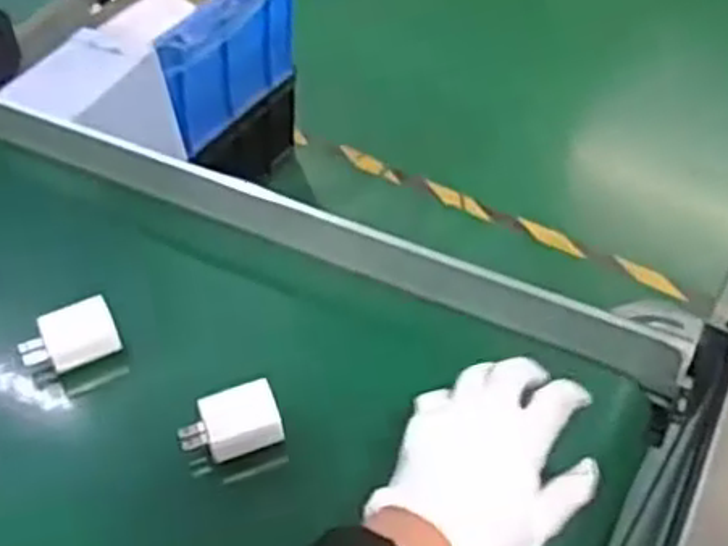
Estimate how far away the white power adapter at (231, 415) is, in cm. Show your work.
Endpoints: (179, 441), (278, 407)
Physical span: about 6.8 cm
Span in pixels = sqrt((278 - 179)^2 + (441 - 407)^2) = 105 px
Focal length: about 950 px
Distance from the camera = focal length * physical span / span in pixels = 950 * 6.8 / 105 = 61.5 cm
